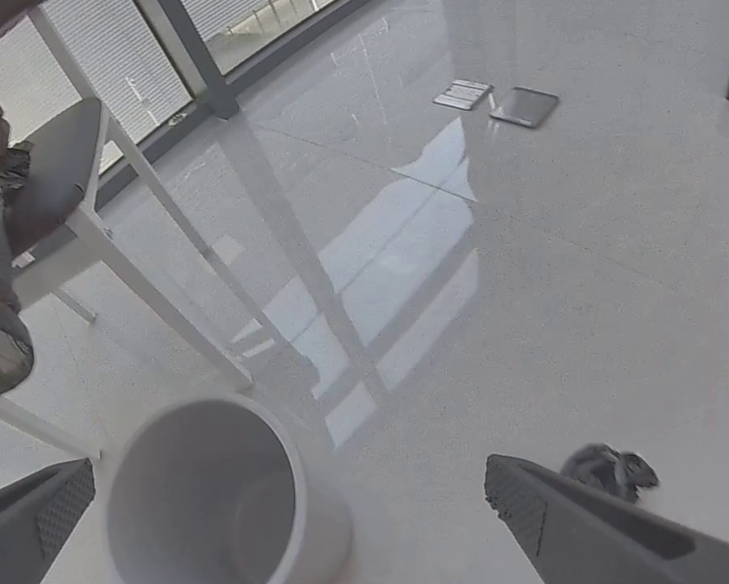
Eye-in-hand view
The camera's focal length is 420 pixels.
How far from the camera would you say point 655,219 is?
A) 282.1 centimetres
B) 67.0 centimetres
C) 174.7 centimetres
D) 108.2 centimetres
B) 67.0 centimetres

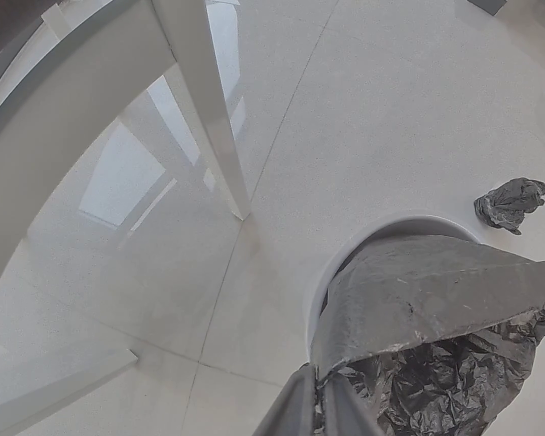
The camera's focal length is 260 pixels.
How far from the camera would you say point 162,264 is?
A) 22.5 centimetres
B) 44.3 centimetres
B) 44.3 centimetres

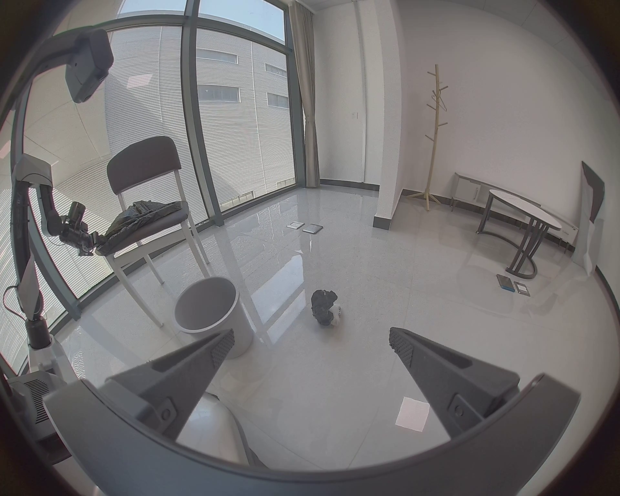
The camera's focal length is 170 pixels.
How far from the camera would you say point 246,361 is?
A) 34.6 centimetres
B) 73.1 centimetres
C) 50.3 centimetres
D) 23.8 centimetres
C) 50.3 centimetres

